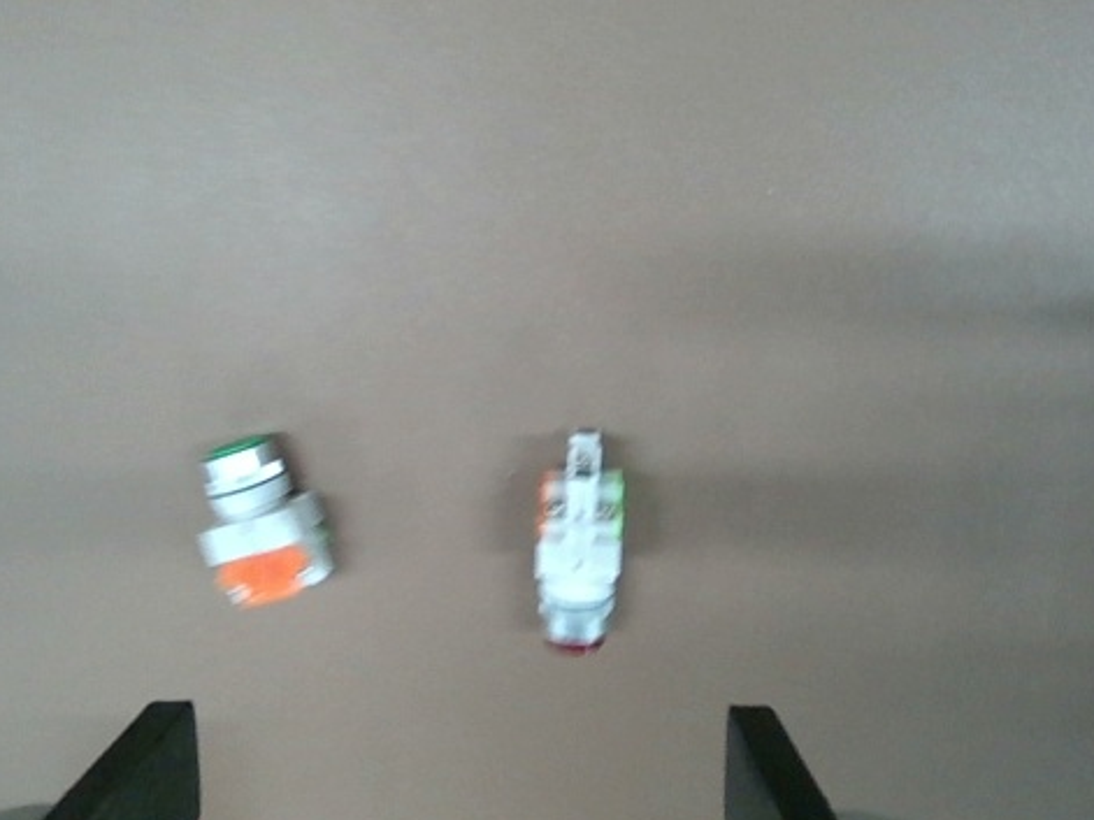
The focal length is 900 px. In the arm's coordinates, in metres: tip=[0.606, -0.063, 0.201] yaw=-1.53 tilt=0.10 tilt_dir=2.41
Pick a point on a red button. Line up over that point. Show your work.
Red button: pixel (581, 549)
Where the gripper would land: (529, 488)
Error right in the picture ≈ 0.021 m
Error up in the picture ≈ -0.014 m
Picture right, in the arm's axes = (cos(yaw), sin(yaw)) = (cos(-1.53), sin(-1.53)) = (0.041, -0.999)
Picture up, in the arm's axes = (-sin(yaw), cos(yaw)) = (0.999, 0.041)
Move = error right × picture right + error up × picture up = 0.021 × (0.041, -0.999) + (-0.014) × (0.999, 0.041) = (-0.013, -0.022) m
New position = tip + move = (0.606, -0.063) + (-0.013, -0.022) = (0.593, -0.085) m
Distance to move = √((-0.013)² + (-0.022)²) = 0.026 m
Lined up already (within 0.02 m)? 0.026 ≥ 0.02, so no
